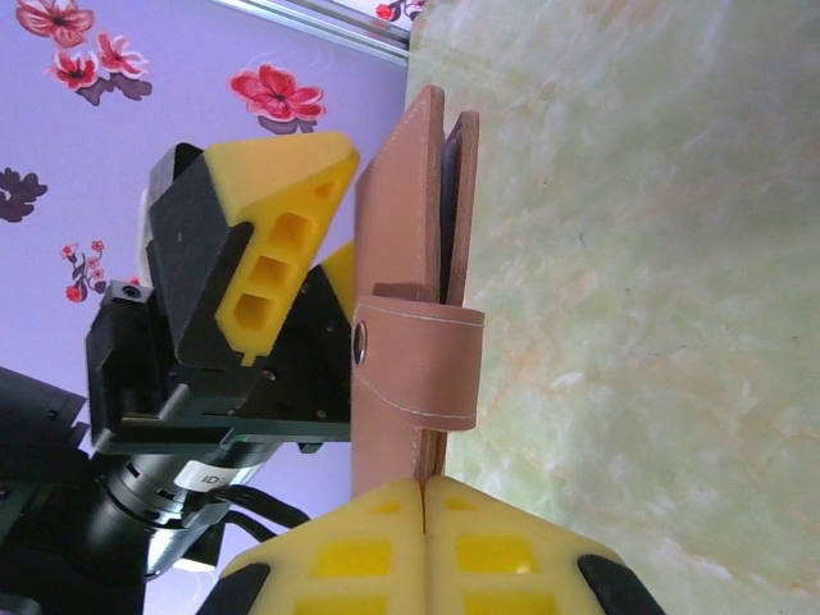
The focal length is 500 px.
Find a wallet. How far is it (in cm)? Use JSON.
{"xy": [417, 336], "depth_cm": 8.6}
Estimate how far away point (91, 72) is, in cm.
54.8
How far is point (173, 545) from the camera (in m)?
0.203
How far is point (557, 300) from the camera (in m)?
0.333
